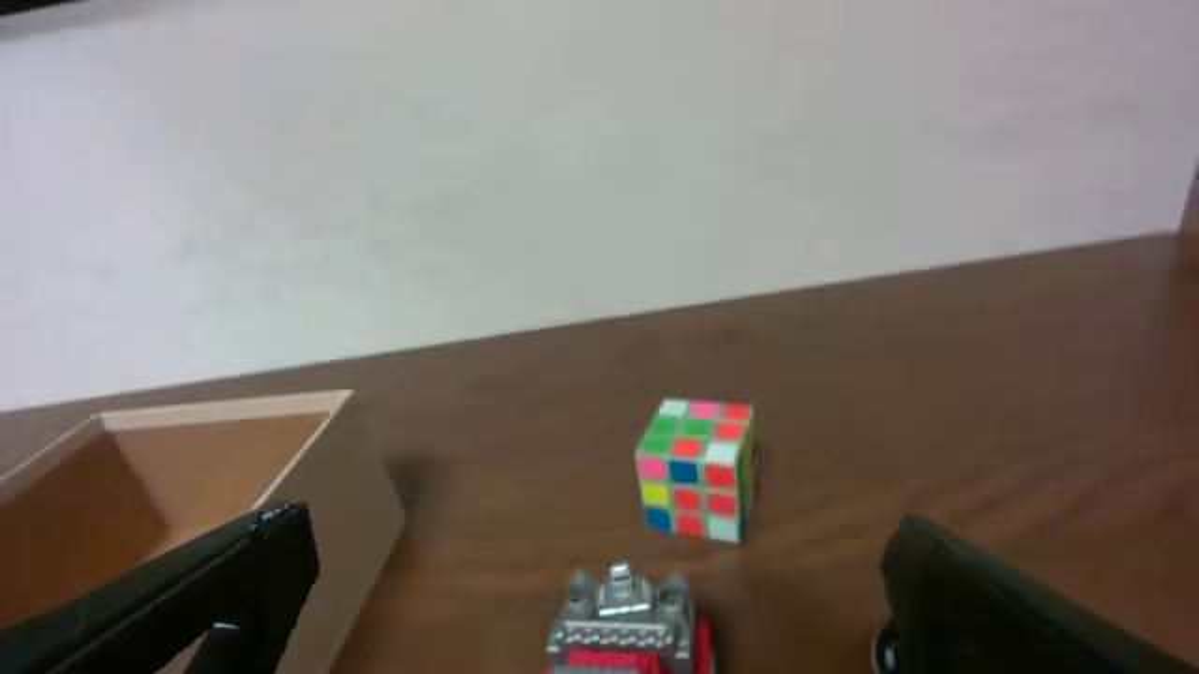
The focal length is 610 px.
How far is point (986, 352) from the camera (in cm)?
45.7
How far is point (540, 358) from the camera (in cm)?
57.8
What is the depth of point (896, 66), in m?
0.528
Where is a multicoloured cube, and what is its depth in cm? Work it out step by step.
Pixel: (697, 461)
Endpoints: (690, 535), (700, 400)
Size in pixels = √((700 − 690)² + (535 − 400)²) = 135 px
Real size ≈ 7.6 cm
Distance from the camera = focal length × real size / size in pixels = 610 × 7.6 / 135 = 34.3 cm
